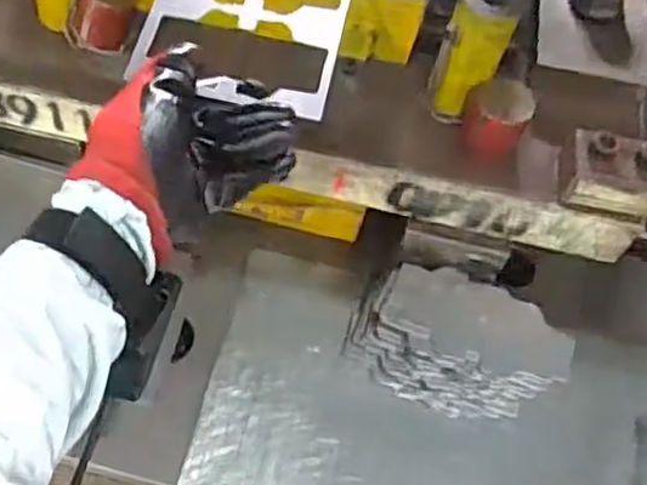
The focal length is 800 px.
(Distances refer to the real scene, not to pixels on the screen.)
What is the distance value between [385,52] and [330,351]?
230mm

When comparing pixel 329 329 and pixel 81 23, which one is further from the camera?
pixel 329 329

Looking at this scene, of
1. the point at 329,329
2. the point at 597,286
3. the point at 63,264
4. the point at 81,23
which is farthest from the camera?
the point at 597,286

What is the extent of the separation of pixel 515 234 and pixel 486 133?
8.0 centimetres

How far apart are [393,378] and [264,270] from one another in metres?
0.135

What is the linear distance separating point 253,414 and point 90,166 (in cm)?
27.6

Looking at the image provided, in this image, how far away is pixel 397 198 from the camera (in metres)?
0.583

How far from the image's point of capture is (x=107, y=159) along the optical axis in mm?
385

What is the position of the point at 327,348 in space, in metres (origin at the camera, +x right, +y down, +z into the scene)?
(0.000, 0.082, 0.627)

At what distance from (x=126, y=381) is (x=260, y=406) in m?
0.216

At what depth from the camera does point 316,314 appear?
2.109ft

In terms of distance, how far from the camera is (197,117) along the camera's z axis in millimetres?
462

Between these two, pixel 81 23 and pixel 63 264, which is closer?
pixel 63 264

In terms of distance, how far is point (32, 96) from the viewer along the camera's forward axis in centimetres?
56.3

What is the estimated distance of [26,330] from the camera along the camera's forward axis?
32.4 centimetres

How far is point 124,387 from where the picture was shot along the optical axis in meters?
0.393

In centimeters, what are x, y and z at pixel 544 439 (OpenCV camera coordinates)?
(15.9, 14.5, 62.1)

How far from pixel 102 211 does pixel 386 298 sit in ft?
0.952

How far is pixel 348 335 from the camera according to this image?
0.630m

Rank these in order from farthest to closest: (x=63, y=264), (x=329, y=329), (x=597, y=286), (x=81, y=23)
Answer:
(x=597, y=286) > (x=329, y=329) > (x=81, y=23) > (x=63, y=264)

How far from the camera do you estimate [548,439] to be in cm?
62.2

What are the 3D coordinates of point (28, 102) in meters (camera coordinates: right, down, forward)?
(-0.220, -0.104, 0.569)
